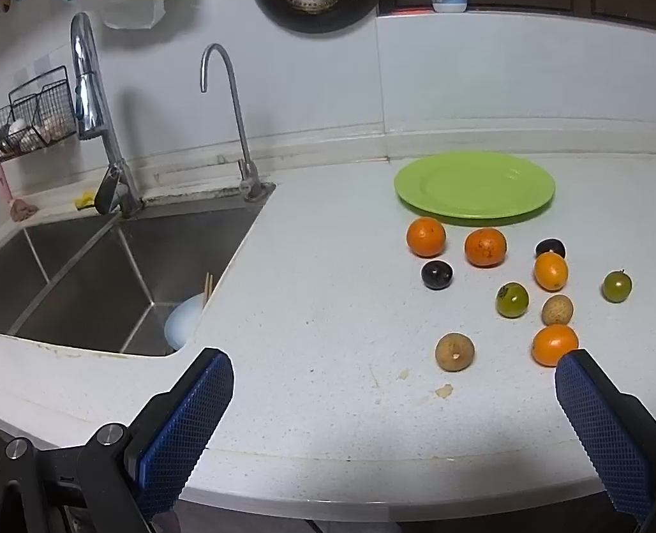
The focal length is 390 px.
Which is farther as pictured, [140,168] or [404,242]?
[140,168]

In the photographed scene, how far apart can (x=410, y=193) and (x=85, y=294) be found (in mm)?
546

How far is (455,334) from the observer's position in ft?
0.87

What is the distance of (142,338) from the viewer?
2.136ft

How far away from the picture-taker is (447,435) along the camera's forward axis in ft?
0.73

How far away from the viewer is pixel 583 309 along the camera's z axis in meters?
0.28

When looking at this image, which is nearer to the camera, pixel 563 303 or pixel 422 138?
pixel 563 303

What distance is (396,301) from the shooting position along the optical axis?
339mm

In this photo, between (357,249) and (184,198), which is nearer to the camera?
(357,249)

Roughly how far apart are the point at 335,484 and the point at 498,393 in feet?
0.41

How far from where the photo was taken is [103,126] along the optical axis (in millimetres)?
431

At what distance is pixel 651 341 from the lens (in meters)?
0.23

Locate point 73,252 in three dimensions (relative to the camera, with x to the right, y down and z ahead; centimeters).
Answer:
(-46.2, -1.6, 59.6)

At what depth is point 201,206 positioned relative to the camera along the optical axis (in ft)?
2.06

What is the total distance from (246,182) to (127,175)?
25.4cm

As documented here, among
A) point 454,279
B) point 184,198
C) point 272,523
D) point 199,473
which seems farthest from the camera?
point 184,198

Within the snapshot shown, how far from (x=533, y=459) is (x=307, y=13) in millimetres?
603

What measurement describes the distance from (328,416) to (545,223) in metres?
0.33

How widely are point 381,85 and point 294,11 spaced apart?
18.9 cm

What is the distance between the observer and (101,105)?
0.44 metres

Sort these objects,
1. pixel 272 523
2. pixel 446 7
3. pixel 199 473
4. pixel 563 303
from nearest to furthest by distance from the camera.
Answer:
pixel 199 473 → pixel 563 303 → pixel 446 7 → pixel 272 523

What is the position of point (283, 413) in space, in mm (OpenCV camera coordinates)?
(-34, 103, 262)

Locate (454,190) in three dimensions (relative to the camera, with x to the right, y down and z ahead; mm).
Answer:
(167, -101, 495)
